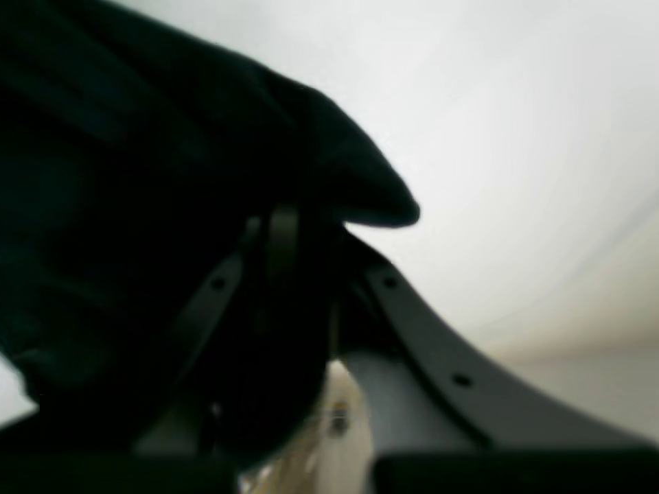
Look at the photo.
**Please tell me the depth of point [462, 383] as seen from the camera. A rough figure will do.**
6 centimetres, roughly.

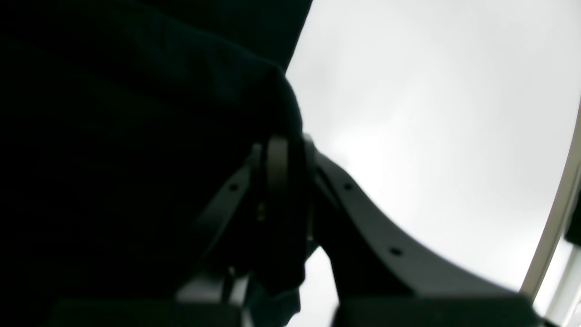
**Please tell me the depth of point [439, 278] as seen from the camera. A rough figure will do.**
5 centimetres, roughly.

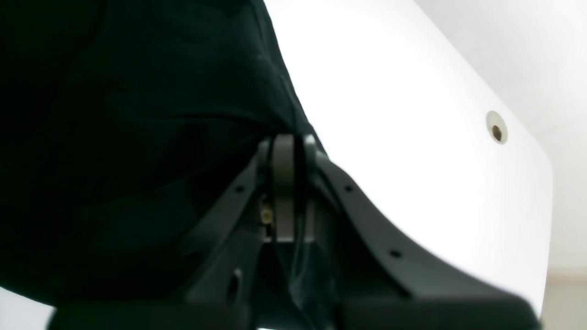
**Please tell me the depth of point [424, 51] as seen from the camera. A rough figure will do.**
41 centimetres, roughly.

